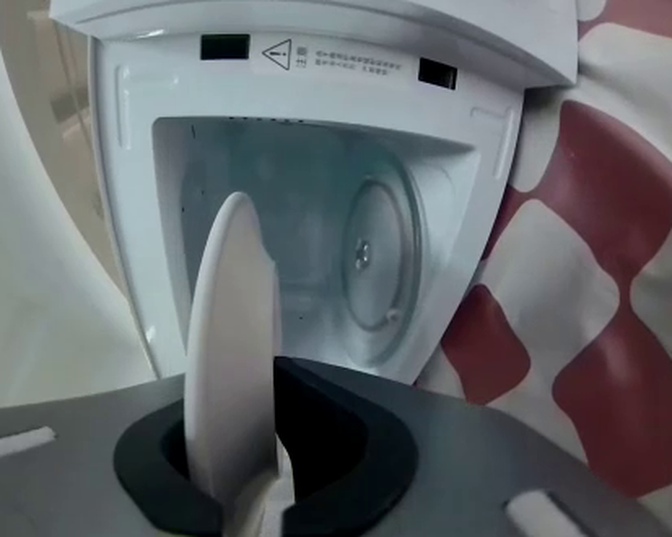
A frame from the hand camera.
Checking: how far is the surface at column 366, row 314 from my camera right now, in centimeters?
It's roughly 28.6 centimeters from the lens.
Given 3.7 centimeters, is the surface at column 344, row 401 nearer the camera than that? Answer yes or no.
no
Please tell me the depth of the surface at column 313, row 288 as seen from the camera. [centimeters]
Around 45.6 centimeters.
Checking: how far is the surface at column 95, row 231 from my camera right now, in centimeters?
110.8 centimeters, roughly.
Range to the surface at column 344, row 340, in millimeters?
It's about 338 millimeters away.
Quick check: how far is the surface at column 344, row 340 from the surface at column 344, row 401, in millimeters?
Close to 265 millimeters.
